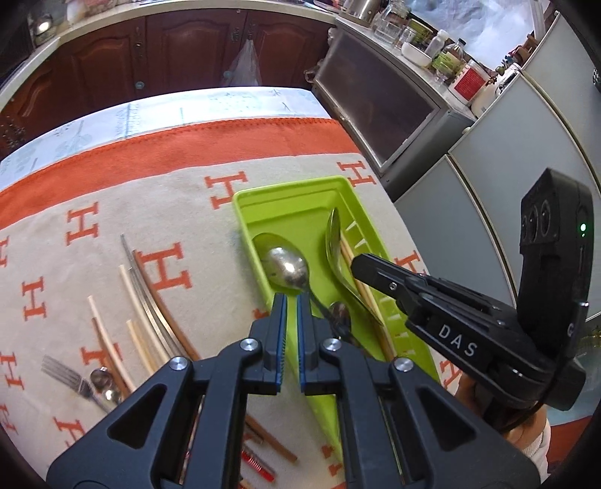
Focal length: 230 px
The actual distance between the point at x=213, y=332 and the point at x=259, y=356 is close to 0.118 metres.
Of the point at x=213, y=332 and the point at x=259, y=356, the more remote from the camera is the point at x=213, y=332.
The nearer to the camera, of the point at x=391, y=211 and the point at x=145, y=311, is the point at x=145, y=311.
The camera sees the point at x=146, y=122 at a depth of 0.249 metres.
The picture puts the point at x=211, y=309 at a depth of 0.181 metres.
